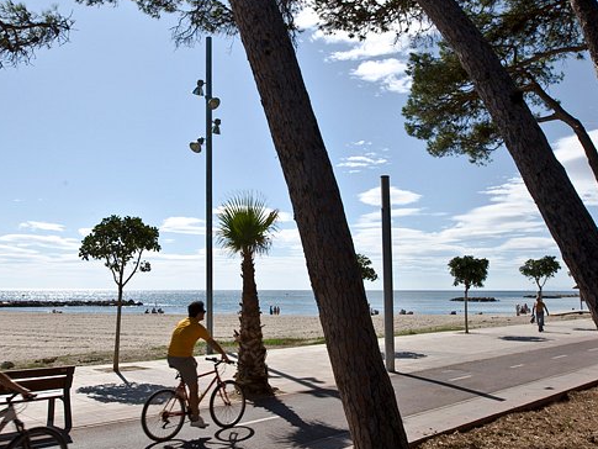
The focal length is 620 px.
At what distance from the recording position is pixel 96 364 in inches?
563

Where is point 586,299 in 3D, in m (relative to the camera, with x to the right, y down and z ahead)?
(2.01, 0.53, 4.48)

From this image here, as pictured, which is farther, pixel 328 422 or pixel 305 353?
pixel 305 353

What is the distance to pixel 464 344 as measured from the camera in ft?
65.5

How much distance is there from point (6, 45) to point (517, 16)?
28.3 feet

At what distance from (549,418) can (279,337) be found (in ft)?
64.8

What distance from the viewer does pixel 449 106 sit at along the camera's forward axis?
12.4 metres

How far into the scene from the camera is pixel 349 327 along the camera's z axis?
15.4ft

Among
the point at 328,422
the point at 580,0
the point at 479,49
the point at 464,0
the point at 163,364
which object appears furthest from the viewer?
the point at 163,364

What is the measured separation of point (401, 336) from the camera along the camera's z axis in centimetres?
2399

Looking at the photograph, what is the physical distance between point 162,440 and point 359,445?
316 cm

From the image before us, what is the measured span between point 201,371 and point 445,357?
6.95m

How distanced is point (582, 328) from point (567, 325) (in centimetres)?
328

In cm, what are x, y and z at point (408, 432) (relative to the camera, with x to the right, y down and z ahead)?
(125, 238, 716)

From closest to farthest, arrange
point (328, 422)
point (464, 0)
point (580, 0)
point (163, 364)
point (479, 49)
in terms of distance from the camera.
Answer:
point (479, 49)
point (580, 0)
point (328, 422)
point (464, 0)
point (163, 364)

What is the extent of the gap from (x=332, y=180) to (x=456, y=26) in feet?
5.82

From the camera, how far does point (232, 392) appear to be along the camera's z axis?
10558 millimetres

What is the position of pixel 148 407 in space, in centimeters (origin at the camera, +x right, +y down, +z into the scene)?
(-177, 215, 717)

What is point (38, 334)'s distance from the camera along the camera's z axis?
28.9 metres

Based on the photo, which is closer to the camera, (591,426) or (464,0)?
(591,426)

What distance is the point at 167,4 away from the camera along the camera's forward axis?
1015 centimetres

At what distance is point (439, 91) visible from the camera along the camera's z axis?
40.3 feet

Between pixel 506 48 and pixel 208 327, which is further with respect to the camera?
pixel 208 327
